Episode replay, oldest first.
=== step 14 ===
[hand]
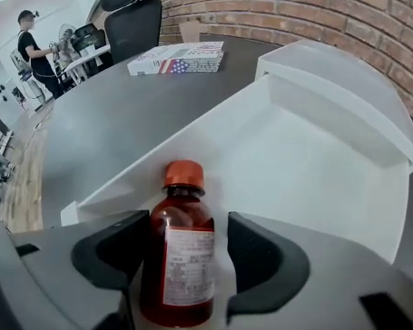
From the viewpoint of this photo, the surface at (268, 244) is 5.8 centimeters away.
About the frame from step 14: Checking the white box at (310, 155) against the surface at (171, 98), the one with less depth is the white box at (310, 155).
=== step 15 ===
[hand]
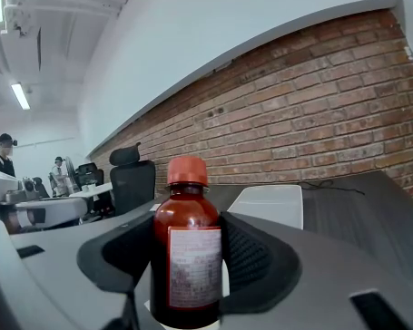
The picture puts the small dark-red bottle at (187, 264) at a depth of 7.6 centimeters.
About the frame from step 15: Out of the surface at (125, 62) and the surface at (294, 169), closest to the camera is the surface at (294, 169).
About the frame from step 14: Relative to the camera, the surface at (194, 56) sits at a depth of 26.3 centimeters.
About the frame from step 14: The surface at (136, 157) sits 16.6 centimeters from the camera.
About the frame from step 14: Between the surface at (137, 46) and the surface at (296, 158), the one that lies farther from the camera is the surface at (137, 46).
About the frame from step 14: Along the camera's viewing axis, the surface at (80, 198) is 13.6 centimeters out.
